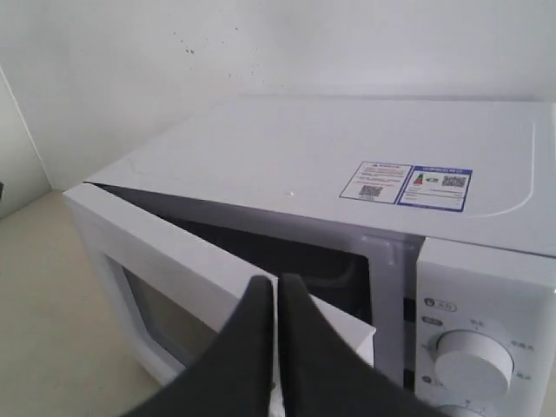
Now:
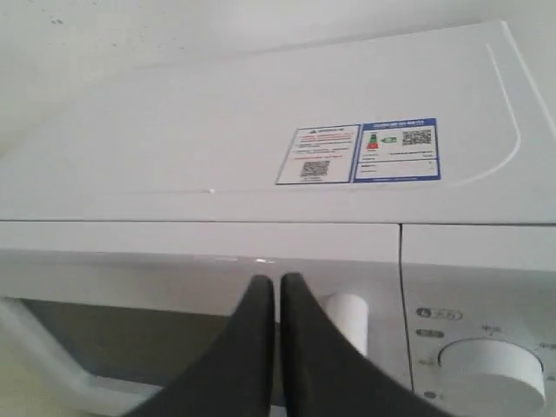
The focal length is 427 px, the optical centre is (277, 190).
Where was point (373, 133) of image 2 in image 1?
[421, 173]
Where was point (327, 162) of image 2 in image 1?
[381, 188]
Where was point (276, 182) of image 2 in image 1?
[340, 195]
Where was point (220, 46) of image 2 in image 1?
[313, 88]
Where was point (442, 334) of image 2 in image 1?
[441, 323]
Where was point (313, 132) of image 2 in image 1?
[375, 165]
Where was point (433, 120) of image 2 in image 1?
[470, 171]
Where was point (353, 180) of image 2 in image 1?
[397, 202]
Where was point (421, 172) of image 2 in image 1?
[450, 205]
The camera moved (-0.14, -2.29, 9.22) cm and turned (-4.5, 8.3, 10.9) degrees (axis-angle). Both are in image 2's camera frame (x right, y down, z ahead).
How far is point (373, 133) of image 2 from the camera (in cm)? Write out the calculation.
Same point in image 1: (421, 173)
Lens distortion: small
With the camera's turn undone = (421, 173) rotated by (4.5, -8.3, -10.9) degrees = (347, 120)
Disparity in x = 347 - 373 = -26 px
Pixels from centre = 347 - 277 = 70 px
Depth = (focal length * move right - pixels from centre * move ahead) / disparity = (427 * (-0.14) - 70 * 9.22) / (-26) = (-59.78 - 645.4) / (-26) = -705.18 / (-26) = 27.1 cm
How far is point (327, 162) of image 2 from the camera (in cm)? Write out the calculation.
Same point in image 1: (381, 188)
Lens distortion: small
With the camera's turn undone = (381, 188) rotated by (4.5, -8.3, -10.9) degrees = (313, 141)
Disparity in y = 141 - 162 = -21 px
Pixels from centre = 141 - 190 = -49 px
Depth = (focal length * move down - pixels from centre * move ahead) / disparity = (427 * (-2.29) - (-49) * 9.22) / (-21) = (-977.83 - (-451.78)) / (-21) = -526.05 / (-21) = 25.0 cm
